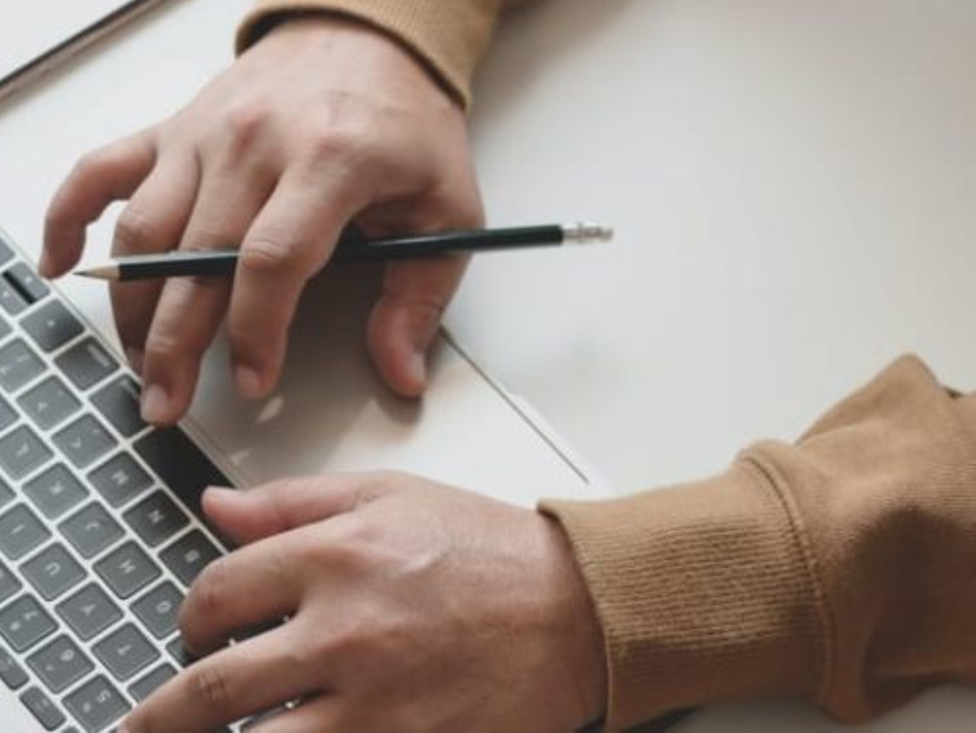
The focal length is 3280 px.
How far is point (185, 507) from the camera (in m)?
1.015
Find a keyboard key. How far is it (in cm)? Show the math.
Location: (181, 466)
Endpoints: (148, 435), (205, 519)
Size in the image = √((205 - 148)² + (519 - 435)²) = 102 px
True size ≈ 3.2 cm
Depth = focal length · true size / size in the image = 3280 · 3.2 / 102 = 102.9 cm
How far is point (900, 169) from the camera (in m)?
1.082
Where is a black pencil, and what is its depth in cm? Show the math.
Location: (360, 250)
Endpoints: (77, 274), (611, 230)
Size in the image = √((611 - 77)² + (274 - 230)²) = 536 px
True size ≈ 17.1 cm
Depth = focal length · true size / size in the image = 3280 · 17.1 / 536 = 104.6 cm
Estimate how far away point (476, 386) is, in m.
1.044
